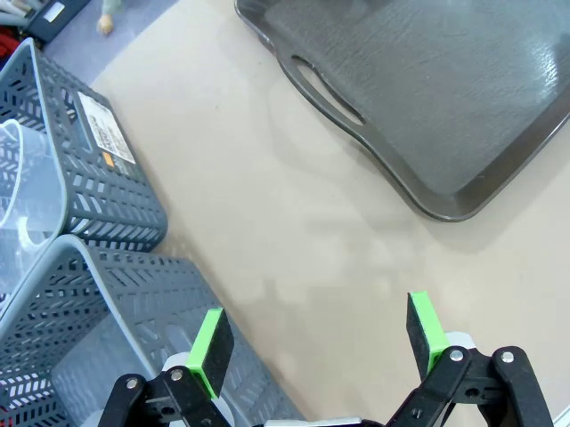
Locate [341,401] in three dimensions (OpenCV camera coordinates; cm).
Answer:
(4.4, 14.8, 23.0)

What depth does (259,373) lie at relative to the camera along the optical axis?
23.1cm

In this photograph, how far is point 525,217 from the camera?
0.684 ft

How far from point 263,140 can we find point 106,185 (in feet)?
0.430

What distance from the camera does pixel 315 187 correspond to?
0.251m

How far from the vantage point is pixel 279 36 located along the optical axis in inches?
10.27

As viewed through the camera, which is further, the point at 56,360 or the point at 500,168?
the point at 56,360

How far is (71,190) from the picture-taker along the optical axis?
0.161 metres

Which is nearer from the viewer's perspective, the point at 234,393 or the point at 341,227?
the point at 234,393

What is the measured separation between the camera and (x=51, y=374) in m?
0.299

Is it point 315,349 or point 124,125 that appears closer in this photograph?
point 315,349

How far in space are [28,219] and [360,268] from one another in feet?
0.877

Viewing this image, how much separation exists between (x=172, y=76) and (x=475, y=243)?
318mm

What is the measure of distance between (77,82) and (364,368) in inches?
14.71

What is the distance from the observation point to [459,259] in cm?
22.0

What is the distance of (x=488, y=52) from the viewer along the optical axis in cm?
22.1

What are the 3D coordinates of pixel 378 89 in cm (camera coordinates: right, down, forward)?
(7.4, -10.5, 24.2)
